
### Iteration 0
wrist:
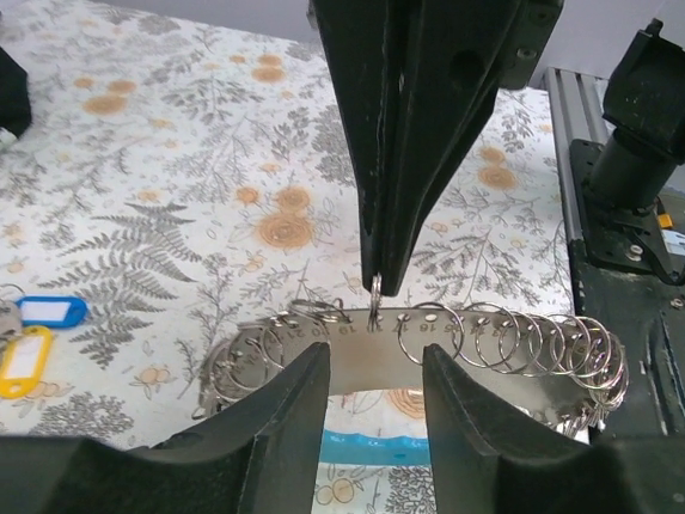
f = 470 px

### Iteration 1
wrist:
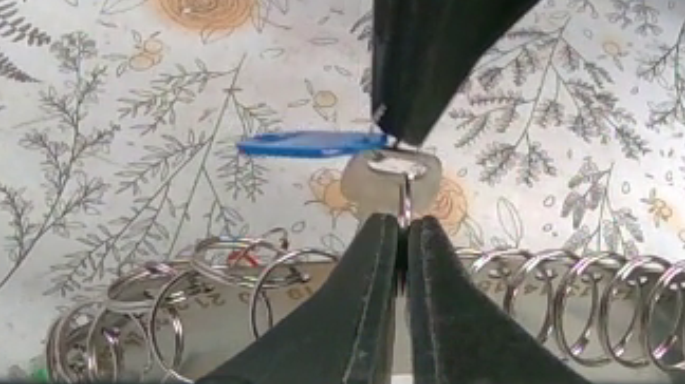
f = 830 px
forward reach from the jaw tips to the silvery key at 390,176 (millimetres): 37
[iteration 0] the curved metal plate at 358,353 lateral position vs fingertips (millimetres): left: 6
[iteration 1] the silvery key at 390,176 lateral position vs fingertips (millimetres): left: 3
